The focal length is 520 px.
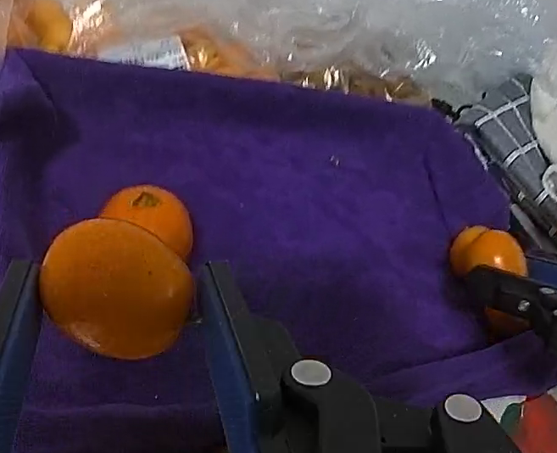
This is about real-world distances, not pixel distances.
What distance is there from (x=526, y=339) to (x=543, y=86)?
1.057 feet

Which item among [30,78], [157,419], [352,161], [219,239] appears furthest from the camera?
[352,161]

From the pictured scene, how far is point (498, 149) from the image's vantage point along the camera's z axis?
425 millimetres

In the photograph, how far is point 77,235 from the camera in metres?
0.109

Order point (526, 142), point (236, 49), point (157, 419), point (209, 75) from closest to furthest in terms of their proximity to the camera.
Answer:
point (157, 419)
point (209, 75)
point (236, 49)
point (526, 142)

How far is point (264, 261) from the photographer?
0.871 ft

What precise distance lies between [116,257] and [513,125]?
43.5 centimetres

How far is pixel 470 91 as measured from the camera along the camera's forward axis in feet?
1.617

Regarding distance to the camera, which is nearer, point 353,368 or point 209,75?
point 353,368

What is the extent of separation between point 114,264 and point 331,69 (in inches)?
12.33

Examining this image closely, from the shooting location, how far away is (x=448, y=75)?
0.467m

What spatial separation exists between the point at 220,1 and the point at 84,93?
11.8 centimetres

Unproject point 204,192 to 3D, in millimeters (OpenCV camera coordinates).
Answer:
(-40, -18, 282)

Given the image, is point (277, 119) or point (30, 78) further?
point (277, 119)

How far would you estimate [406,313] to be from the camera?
0.283 m

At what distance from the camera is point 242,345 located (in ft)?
0.299

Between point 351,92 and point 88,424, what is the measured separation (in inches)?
11.41

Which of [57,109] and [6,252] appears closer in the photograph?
[6,252]

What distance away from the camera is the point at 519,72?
1.634 ft

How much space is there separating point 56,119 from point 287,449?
23.9cm

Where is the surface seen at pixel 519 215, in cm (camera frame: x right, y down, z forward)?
(21.8, -0.1, 43.1)

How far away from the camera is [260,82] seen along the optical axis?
0.325 m

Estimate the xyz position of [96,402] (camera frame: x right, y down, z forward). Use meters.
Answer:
(-0.061, 0.065, 0.173)
